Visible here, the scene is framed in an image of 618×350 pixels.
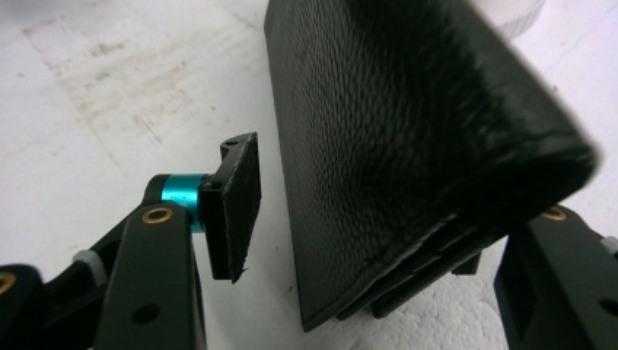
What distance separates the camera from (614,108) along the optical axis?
0.158 m

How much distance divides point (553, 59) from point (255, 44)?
178 mm

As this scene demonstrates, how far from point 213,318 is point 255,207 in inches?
1.83

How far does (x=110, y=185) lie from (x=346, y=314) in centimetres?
12.4

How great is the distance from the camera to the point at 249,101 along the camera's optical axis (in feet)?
0.577

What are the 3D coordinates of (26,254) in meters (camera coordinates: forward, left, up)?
(0.133, 0.119, -0.034)

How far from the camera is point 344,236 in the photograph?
0.243 ft

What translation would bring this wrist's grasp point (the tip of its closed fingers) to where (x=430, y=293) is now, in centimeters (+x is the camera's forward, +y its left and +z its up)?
(0.2, -3.5, -3.7)

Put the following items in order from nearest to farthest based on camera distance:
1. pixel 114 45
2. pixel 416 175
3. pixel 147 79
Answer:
pixel 416 175, pixel 147 79, pixel 114 45

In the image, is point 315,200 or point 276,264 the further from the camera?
point 276,264

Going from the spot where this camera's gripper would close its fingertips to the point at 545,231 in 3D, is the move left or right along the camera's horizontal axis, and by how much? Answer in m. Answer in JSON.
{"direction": "right", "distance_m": 0.040}

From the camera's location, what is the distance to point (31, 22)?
24.1 cm

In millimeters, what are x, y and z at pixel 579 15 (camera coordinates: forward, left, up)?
(205, -176, 103)

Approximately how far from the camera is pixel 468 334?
10.6 cm

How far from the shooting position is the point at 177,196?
8.1 cm

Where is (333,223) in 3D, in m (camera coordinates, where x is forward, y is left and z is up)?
(0.082, -0.006, -0.013)

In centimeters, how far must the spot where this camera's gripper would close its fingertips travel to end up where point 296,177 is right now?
1.4

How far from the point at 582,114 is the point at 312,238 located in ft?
0.514

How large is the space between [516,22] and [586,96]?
60mm

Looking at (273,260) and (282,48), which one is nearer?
(273,260)

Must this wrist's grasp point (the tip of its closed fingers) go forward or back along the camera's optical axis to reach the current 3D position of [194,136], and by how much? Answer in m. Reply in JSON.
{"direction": "forward", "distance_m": 0.052}

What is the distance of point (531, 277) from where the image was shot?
0.202 ft

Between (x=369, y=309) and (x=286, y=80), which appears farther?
(x=286, y=80)

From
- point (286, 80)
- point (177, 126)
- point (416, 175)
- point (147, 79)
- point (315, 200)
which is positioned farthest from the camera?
point (147, 79)

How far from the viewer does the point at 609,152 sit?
14.3 cm

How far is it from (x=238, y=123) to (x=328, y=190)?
0.322 feet

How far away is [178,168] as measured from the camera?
0.502 ft
